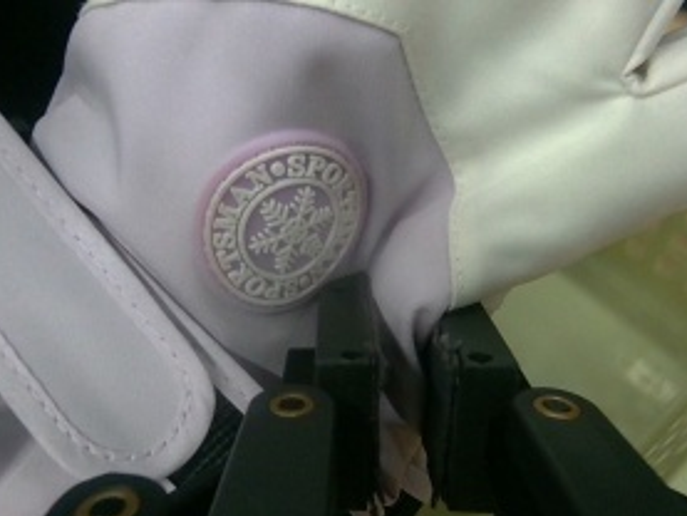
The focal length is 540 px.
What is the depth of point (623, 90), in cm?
8.2
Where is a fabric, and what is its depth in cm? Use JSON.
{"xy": [430, 142], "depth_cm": 8.5}
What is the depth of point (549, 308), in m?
0.255
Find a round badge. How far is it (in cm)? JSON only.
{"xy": [286, 202], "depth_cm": 8.2}
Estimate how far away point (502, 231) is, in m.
0.088
